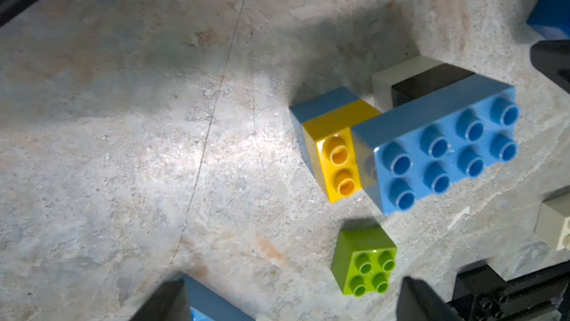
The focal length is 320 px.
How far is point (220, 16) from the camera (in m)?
0.14
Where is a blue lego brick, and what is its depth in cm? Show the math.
Position in the image: (430, 143)
Edges: (360, 177), (517, 106)
Span in pixels = sqrt((517 - 360)^2 + (177 - 106)^2) = 172 px
Real span ≈ 6.7 cm
Distance from the camera = focal length * real span / span in pixels = 320 * 6.7 / 172 = 12.5 cm
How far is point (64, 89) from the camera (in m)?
0.13
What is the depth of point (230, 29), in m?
0.14
